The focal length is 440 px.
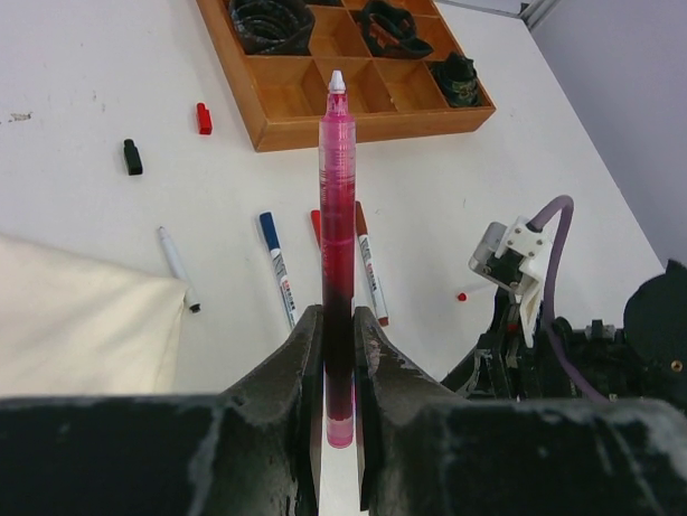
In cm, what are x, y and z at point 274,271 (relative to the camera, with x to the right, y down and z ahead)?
(-6.5, 1.3, 41.6)

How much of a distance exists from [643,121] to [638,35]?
5.83 inches

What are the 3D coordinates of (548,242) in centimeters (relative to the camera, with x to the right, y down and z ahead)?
(13.1, -1.0, 27.7)

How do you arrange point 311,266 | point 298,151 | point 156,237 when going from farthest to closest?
point 298,151
point 311,266
point 156,237

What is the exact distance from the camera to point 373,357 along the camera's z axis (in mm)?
98

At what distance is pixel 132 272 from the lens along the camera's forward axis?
1.157ft

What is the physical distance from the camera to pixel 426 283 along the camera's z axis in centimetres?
48.7

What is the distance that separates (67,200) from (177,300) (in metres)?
0.130

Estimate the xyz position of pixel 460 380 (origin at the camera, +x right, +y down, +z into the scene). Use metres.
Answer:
(0.100, 0.105, 0.374)

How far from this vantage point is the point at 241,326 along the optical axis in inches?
15.10

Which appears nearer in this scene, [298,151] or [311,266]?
[311,266]

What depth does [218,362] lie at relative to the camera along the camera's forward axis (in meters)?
0.364

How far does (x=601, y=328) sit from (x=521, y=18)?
0.850 meters

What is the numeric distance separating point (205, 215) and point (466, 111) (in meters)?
0.363

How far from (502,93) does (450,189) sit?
26.8 centimetres

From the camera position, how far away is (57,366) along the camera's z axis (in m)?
0.305

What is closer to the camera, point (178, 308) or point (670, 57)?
point (178, 308)

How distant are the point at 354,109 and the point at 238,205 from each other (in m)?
0.215

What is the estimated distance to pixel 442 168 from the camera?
0.577m

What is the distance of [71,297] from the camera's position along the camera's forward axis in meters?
0.327

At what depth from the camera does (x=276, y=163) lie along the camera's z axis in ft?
1.546

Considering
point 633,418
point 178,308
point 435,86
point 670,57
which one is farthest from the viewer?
point 670,57

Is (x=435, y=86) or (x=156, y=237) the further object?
(x=435, y=86)
